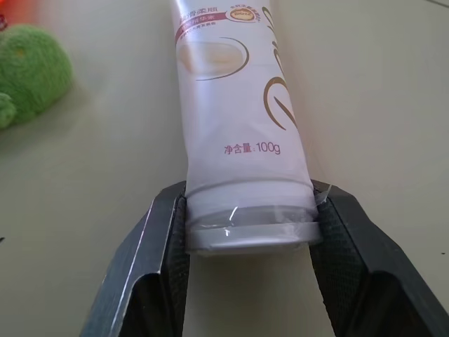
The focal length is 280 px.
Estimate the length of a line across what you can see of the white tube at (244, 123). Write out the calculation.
Physical size ≈ 3.9 cm
Endpoints: (183, 127), (295, 121)
Apparent size = √((295 − 183)² + (127 − 121)²) = 112 px
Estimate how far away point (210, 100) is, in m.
0.095
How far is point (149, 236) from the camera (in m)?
0.065
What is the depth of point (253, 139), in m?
0.084
